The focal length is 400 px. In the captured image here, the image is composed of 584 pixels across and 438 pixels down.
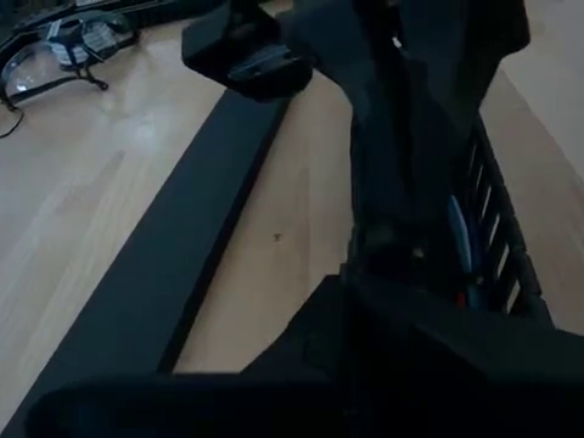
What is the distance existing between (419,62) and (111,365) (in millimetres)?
155

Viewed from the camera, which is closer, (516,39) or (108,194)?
(516,39)

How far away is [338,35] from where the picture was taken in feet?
0.457

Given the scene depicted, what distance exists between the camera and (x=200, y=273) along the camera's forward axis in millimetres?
176

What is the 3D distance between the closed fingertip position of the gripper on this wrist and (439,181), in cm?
5.0

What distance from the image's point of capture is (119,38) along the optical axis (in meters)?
0.398

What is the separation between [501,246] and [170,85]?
0.960ft

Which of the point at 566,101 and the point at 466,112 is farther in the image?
the point at 566,101

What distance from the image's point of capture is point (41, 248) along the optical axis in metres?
0.221

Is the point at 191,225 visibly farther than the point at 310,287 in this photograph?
Yes

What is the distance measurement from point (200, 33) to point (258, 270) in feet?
0.353

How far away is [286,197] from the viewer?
0.676 feet

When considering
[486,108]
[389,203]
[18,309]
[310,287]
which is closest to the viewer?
[389,203]

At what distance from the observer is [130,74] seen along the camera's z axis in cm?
36.4

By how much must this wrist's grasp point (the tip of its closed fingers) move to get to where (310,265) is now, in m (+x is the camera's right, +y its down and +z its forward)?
(-0.008, 0.000, 0.064)

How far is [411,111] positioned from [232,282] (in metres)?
0.103

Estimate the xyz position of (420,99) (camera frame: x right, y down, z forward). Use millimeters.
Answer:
(43, -40, 129)

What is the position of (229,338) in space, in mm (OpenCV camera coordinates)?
(-24, 47, 156)

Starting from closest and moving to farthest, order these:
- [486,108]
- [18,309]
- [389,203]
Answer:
[389,203]
[18,309]
[486,108]

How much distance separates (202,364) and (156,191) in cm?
11.8

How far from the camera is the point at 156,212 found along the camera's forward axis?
214 mm

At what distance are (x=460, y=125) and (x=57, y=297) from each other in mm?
193

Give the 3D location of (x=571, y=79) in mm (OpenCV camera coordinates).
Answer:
(169, -84, 227)

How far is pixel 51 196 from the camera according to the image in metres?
0.254

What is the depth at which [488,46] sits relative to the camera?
0.445 feet

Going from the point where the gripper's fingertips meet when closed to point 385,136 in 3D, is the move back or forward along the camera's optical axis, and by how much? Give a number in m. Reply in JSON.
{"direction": "forward", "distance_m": 0.021}

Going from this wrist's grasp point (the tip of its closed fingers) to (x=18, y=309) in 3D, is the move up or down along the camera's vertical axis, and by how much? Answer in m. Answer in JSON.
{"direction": "down", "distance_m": 0.023}
